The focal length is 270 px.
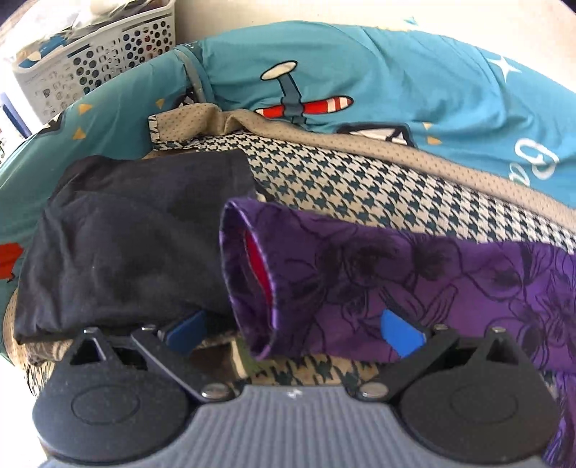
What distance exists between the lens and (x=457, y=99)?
0.259 m

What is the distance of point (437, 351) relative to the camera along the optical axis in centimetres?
7.4

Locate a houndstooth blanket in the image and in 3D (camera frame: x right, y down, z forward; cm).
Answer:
[360, 187], at (7.6, -6.9, 29.8)

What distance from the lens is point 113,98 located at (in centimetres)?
28.4

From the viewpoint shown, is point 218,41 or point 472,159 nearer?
point 472,159

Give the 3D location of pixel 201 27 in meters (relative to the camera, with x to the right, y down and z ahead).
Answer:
(-0.205, -0.486, 0.414)

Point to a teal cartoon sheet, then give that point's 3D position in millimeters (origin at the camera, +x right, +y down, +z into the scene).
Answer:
(396, 79), at (132, -217, 280)

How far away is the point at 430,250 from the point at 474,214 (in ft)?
0.396

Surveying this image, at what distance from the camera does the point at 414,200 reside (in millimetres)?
279

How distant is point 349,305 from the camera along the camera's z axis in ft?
0.625

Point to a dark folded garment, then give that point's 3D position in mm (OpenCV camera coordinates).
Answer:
[133,244], at (-118, -2, 170)

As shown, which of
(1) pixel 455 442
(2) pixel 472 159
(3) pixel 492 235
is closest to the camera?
(1) pixel 455 442

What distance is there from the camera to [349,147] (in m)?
0.337

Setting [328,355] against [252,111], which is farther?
[252,111]

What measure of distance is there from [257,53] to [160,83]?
0.551ft

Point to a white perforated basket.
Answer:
(97,61)

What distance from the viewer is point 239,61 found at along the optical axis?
1.195 feet

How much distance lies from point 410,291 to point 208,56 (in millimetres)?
482

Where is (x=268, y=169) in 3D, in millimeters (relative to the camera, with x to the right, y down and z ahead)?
(-34, -100, 334)

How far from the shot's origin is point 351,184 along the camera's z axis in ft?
0.993

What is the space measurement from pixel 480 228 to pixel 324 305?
0.667ft
